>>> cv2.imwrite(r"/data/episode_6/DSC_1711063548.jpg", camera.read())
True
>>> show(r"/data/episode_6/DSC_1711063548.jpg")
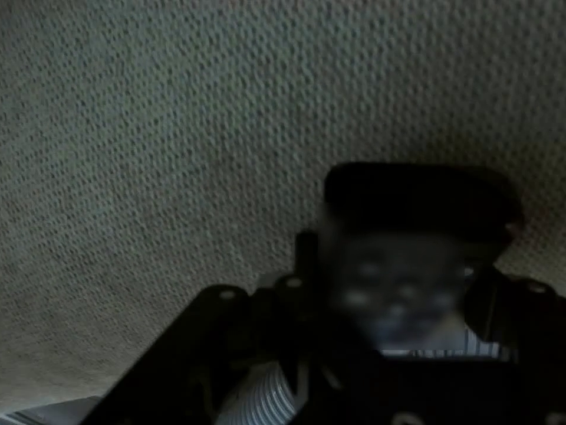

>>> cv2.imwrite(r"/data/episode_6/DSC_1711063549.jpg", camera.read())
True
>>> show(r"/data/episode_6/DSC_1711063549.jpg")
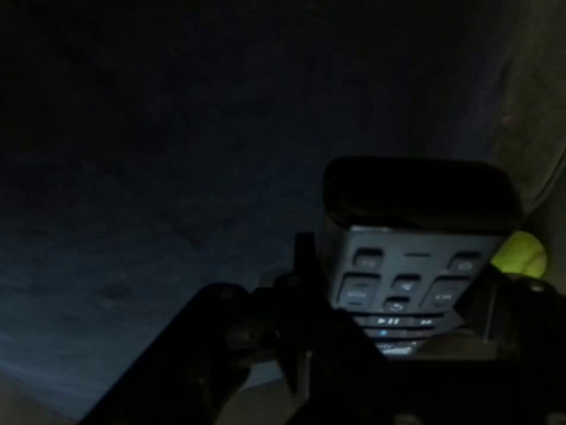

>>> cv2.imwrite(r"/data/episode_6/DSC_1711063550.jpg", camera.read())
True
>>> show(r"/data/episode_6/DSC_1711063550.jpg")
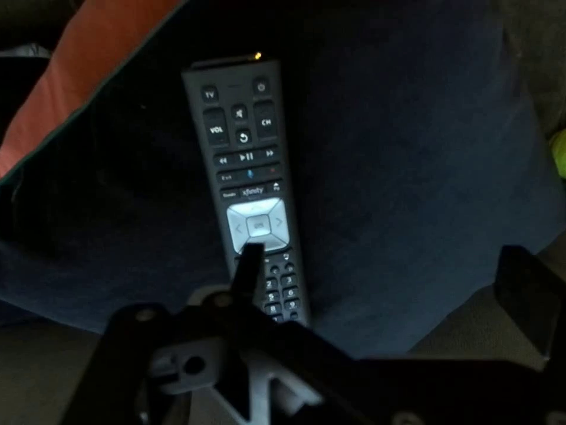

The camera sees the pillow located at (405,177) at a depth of 279 mm.
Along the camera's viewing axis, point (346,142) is 258 mm out.
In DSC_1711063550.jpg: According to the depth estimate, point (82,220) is 273 mm from the camera.
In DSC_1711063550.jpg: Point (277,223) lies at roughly 258 mm from the camera.
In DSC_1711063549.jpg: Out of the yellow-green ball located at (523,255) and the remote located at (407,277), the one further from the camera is the yellow-green ball.
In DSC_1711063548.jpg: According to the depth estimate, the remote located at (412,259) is 129 mm from the camera.
